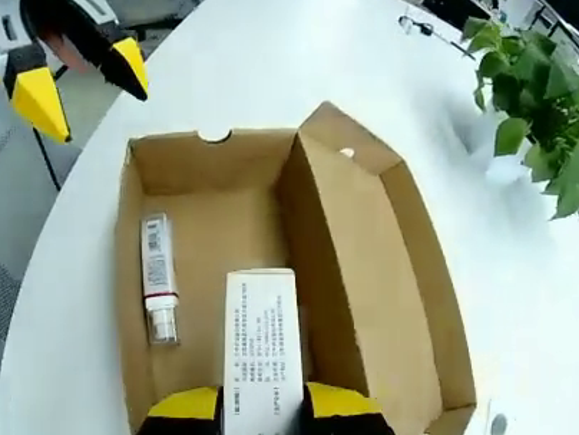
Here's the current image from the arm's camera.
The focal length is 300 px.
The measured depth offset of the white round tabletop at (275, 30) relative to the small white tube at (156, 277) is 0.338m.
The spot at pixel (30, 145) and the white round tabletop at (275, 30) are 0.526m apart.
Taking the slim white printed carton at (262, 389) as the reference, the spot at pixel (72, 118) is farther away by 1.173m.
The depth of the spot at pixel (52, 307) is 0.215m.
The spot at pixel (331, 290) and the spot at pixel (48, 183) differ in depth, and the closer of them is the spot at pixel (331, 290).
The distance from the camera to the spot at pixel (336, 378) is 0.209m.
